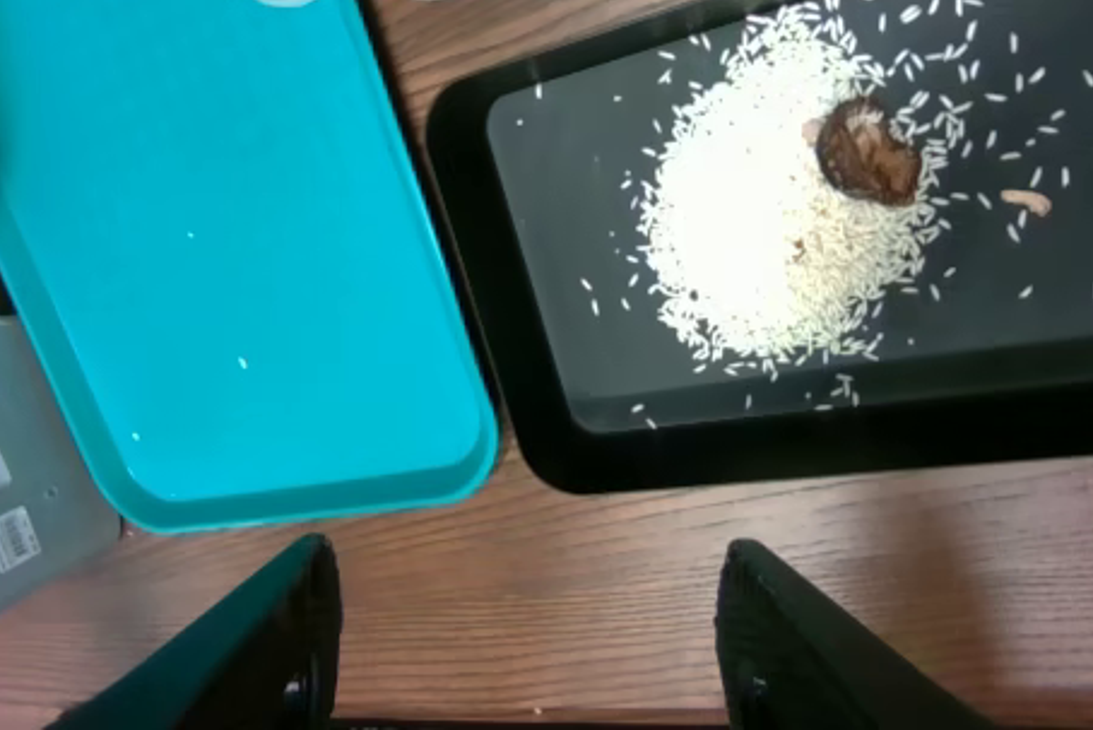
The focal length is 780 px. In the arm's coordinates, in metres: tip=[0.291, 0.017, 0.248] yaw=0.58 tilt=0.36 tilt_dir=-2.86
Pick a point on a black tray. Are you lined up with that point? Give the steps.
Black tray: pixel (1043, 377)
Where the gripper would land: (736, 194)
Gap right in the picture ≈ 0.122 m
Gap up in the picture ≈ -0.062 m
Picture right, in the arm's axes = (cos(yaw), sin(yaw)) = (cos(0.58), sin(0.58)) = (0.836, 0.548)
Picture up, in the arm's axes = (-sin(yaw), cos(yaw)) = (-0.548, 0.836)
Move = gap right × picture right + gap up × picture up = 0.122 × (0.836, 0.548) + (-0.062) × (-0.548, 0.836) = (0.136, 0.015) m
New position = tip + move = (0.291, 0.017) + (0.136, 0.015) = (0.427, 0.032) m
Distance to move = √(0.136² + 0.015²) = 0.137 m
Lined up (within 0.02 m)? 0.137 ≥ 0.02, so no
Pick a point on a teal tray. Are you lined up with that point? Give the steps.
Teal tray: pixel (164, 124)
Where the gripper would land: (736, 194)
Gap right in the picture ≈ -0.301 m
Gap up in the picture ≈ 0.015 m
Picture right, in the arm's axes = (cos(yaw), sin(yaw)) = (cos(0.58), sin(0.58)) = (0.836, 0.548)
Picture up, in the arm's axes = (-sin(yaw), cos(yaw)) = (-0.548, 0.836)
Move = gap right × picture right + gap up × picture up = -0.301 × (0.836, 0.548) + 0.015 × (-0.548, 0.836) = (-0.260, -0.152) m
New position = tip + move = (0.291, 0.017) + (-0.260, -0.152) = (0.031, -0.135) m
Distance to move = √((-0.260)² + (-0.152)²) = 0.301 m
Lined up (within 0.02 m)? 0.301 ≥ 0.02, so no
